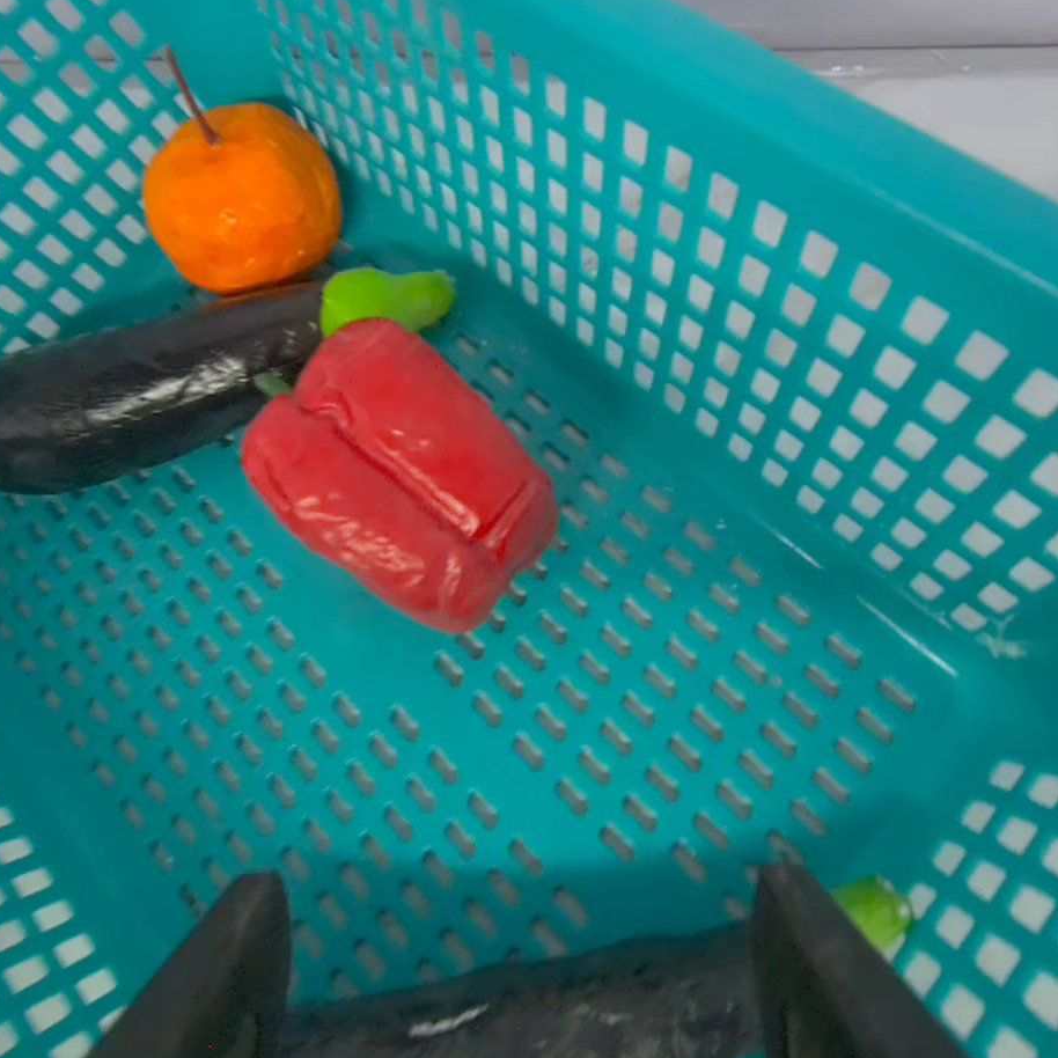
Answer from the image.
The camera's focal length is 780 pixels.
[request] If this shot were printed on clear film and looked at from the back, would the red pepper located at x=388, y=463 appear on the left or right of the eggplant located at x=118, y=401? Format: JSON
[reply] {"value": "left"}
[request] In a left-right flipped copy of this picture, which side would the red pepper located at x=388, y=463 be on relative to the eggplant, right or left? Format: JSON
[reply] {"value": "left"}
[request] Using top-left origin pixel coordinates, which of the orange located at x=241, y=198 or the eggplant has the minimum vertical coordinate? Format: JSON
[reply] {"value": "the orange"}
